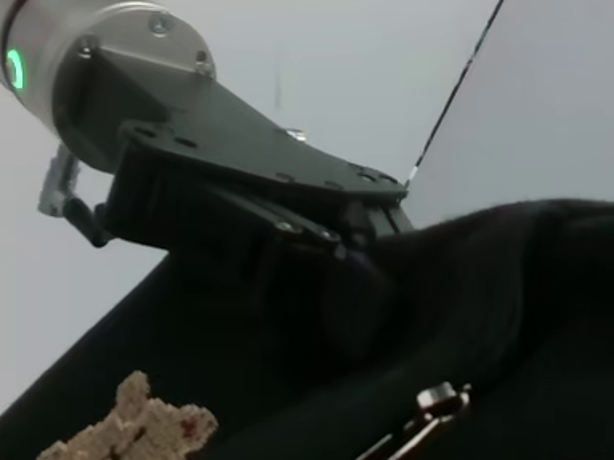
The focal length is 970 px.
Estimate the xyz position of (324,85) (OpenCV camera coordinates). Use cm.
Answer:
(1.5, -12.6, 84.9)

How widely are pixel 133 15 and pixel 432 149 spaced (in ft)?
1.982

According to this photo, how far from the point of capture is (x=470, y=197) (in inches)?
33.57

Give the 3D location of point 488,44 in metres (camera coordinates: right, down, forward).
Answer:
(0.173, -0.178, 0.924)

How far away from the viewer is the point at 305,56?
83.5 centimetres

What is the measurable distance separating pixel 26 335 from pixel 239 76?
0.266 m

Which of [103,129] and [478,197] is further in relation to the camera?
[478,197]

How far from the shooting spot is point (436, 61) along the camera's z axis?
90.4cm

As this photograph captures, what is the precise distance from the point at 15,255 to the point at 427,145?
387mm

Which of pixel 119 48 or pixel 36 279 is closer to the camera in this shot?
pixel 119 48

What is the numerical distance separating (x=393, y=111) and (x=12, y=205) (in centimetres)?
34.8

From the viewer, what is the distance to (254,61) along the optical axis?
2.660 feet

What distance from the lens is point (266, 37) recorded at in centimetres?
81.3

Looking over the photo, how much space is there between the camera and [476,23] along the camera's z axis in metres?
0.920

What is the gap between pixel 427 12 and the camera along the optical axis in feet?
2.926

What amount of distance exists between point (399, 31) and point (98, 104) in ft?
1.961

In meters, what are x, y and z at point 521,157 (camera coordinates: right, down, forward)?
(0.186, -0.063, 0.834)

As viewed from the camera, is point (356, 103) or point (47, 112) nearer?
point (47, 112)

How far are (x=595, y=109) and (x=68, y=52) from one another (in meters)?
0.578

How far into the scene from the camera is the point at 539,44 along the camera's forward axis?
882mm

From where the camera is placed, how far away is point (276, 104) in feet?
2.715
